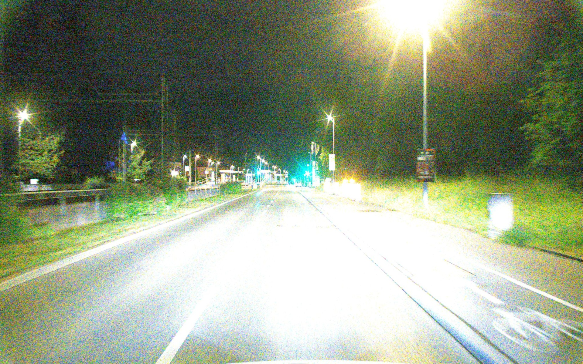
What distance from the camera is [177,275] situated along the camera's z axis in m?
7.87

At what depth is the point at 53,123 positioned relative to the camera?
141ft

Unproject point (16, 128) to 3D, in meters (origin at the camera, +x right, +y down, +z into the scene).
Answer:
(-14.18, -2.45, 24.81)

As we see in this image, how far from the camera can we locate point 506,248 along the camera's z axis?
10.1m

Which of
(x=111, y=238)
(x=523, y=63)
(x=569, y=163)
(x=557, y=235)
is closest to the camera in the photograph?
(x=557, y=235)

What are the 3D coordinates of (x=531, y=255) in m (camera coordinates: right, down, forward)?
(4.43, 1.37, 9.22)

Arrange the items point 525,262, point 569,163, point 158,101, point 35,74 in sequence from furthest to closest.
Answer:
point 35,74, point 158,101, point 569,163, point 525,262

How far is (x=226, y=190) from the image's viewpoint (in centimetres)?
4299

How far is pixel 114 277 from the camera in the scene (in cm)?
754

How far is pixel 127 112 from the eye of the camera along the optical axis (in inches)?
2425

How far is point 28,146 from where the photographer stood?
4276 centimetres

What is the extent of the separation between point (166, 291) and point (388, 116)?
4232 cm

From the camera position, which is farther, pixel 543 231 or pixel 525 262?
pixel 543 231

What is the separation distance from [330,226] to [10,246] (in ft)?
32.2

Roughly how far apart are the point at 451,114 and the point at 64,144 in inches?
1359

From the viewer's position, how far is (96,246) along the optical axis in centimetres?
1012

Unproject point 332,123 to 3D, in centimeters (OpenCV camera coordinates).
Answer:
(493, -731, 6752)

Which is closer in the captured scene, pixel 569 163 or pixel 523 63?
pixel 569 163

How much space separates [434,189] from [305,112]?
48.9m

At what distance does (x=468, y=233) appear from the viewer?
42.3 feet

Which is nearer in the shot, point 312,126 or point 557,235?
point 557,235

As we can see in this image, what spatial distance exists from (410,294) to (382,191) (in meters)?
23.2

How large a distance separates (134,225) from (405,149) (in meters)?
38.2
